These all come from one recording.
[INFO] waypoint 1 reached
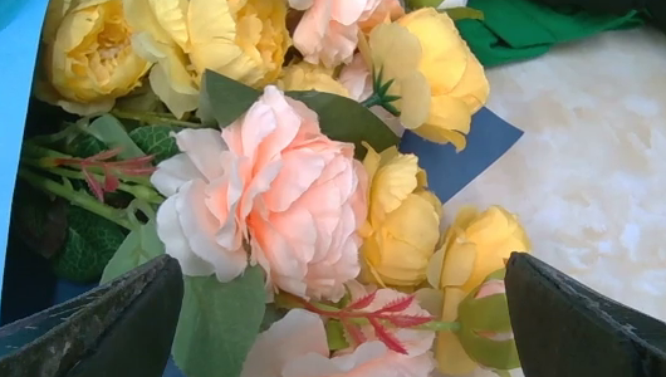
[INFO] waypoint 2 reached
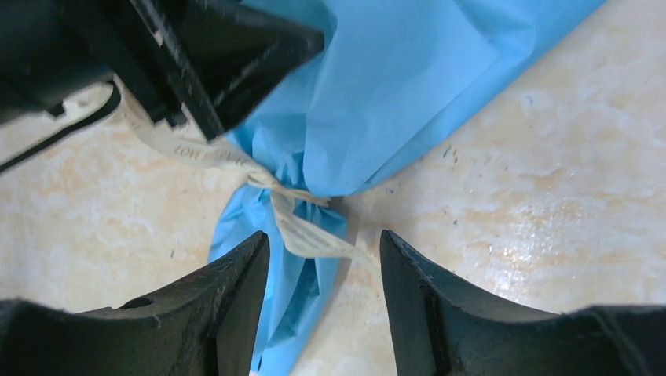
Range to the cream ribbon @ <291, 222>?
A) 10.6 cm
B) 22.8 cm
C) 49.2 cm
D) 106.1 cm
B
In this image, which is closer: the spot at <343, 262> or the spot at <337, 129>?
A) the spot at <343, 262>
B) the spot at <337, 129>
B
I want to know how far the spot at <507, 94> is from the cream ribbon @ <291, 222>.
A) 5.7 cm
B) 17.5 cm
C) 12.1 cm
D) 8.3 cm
B
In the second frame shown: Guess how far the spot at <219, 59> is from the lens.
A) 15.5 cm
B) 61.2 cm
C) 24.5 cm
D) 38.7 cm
A
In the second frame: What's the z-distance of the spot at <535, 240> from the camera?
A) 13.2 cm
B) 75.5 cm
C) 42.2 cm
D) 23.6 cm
D
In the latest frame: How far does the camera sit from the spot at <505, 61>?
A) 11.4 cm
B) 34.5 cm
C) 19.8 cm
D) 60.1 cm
C
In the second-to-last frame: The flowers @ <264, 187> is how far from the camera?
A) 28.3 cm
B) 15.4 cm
B
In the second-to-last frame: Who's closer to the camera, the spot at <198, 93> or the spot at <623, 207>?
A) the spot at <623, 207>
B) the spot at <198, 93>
B
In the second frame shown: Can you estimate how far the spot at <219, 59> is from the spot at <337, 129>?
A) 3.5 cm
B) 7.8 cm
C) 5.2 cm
B
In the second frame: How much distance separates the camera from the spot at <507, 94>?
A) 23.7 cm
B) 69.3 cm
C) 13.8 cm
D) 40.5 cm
A
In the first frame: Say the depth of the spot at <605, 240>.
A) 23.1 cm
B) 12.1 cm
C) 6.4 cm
A
